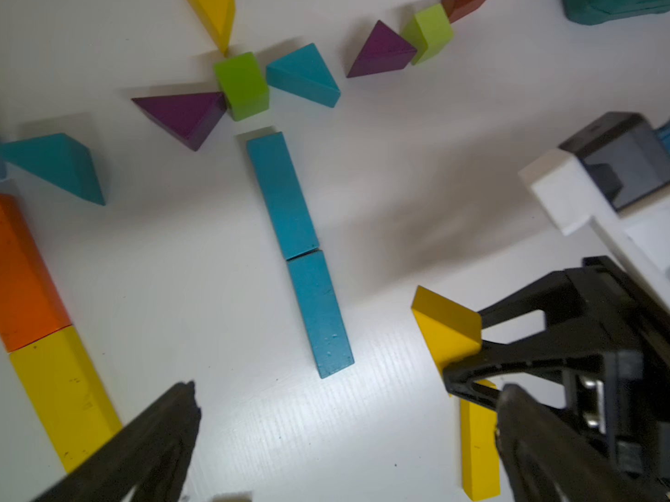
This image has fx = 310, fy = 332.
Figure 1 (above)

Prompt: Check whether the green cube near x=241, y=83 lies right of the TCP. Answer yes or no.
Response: No.

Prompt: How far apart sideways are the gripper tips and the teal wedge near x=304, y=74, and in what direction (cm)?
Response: Left by 3.3 cm.

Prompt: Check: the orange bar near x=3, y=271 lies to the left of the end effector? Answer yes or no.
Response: Yes.

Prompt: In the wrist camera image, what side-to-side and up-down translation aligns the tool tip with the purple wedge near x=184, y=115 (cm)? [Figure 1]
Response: Left by 11.0 cm / up by 5.6 cm.

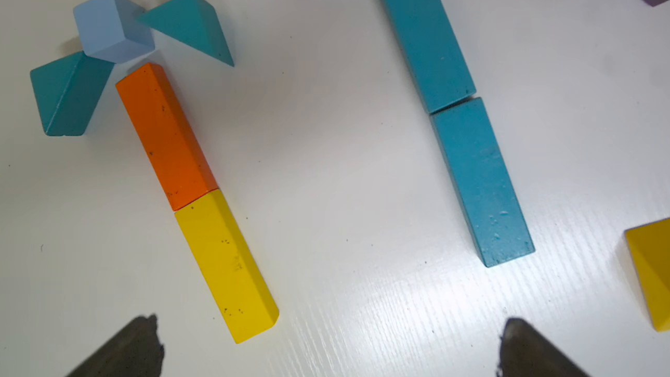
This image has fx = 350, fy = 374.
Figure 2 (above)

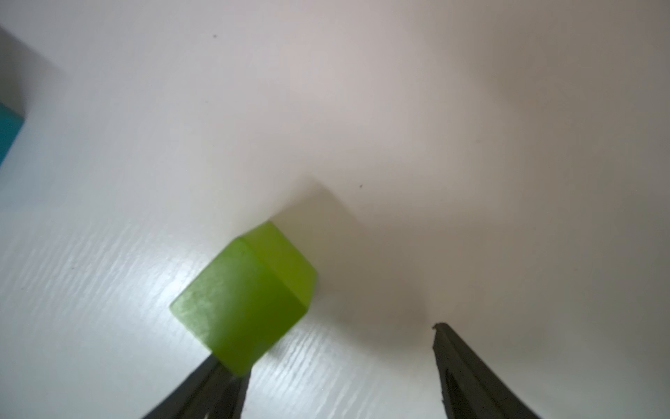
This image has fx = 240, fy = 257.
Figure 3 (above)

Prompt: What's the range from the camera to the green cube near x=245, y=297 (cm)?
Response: 7.0 cm.

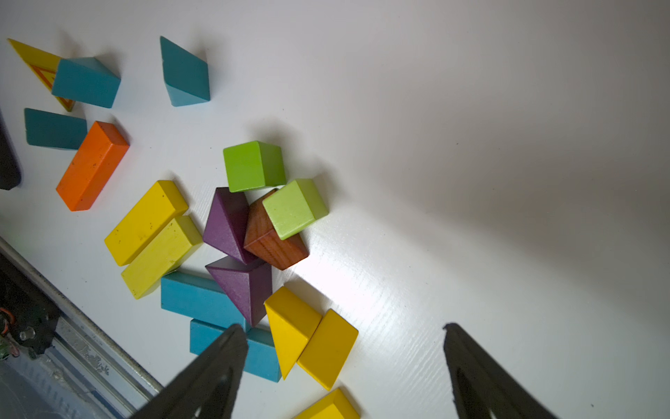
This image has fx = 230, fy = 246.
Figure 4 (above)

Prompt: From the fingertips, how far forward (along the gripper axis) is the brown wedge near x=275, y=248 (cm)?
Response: 8.0 cm.

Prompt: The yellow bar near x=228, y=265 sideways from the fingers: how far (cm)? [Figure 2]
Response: Left by 6.5 cm.

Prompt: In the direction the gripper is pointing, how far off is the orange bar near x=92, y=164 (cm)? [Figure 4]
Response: 14.6 cm.

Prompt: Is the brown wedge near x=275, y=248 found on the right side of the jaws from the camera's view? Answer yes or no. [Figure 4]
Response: No.

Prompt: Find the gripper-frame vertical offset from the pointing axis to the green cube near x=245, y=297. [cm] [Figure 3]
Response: Up by 3.4 cm.

